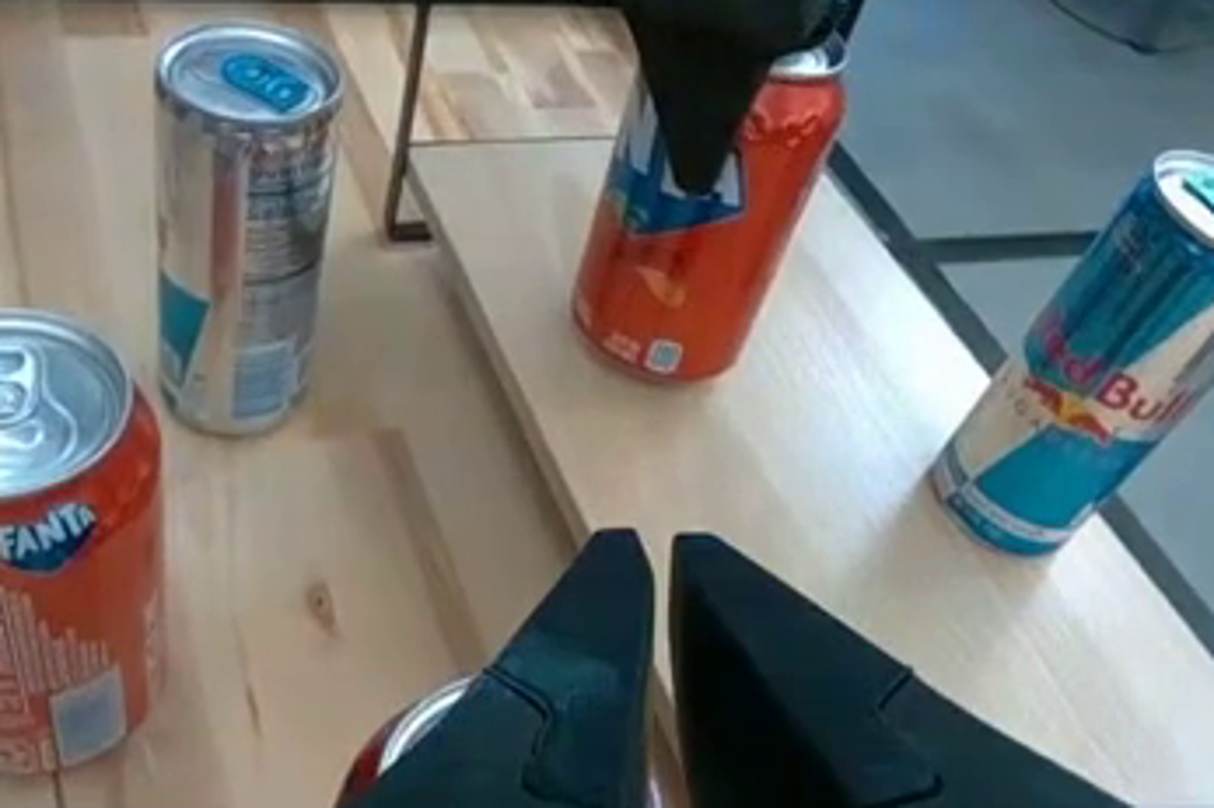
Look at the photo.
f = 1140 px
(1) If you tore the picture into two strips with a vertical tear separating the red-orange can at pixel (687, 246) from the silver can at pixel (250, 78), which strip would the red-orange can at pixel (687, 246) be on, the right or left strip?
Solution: Right
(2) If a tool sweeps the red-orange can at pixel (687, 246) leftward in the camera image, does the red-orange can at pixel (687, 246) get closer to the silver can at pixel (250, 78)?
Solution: Yes
